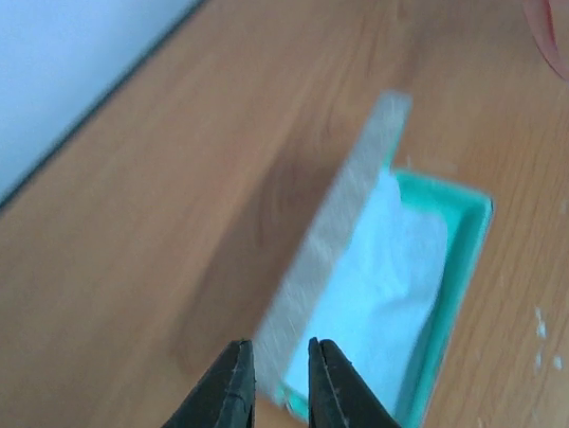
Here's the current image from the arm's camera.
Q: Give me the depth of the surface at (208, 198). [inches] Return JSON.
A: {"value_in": 11.7}
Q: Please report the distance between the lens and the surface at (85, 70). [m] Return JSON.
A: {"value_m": 0.364}
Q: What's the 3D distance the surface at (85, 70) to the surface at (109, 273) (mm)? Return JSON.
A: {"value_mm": 199}
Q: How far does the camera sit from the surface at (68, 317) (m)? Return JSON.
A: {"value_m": 0.264}
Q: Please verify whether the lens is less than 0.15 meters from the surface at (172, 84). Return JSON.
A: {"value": false}
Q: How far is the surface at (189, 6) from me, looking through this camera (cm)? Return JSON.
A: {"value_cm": 43.8}
